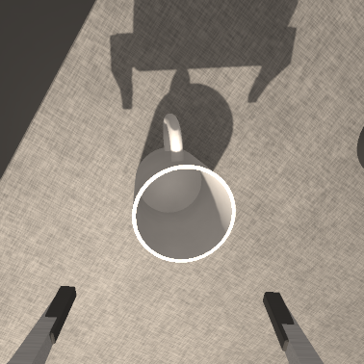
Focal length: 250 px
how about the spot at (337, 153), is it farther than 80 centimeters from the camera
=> no
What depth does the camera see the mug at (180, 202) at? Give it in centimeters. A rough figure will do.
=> 31
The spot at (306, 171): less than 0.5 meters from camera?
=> yes
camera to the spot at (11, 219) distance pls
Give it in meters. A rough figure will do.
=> 0.29
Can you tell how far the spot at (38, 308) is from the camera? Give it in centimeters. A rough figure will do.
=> 32
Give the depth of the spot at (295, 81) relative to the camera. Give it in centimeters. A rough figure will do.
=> 30
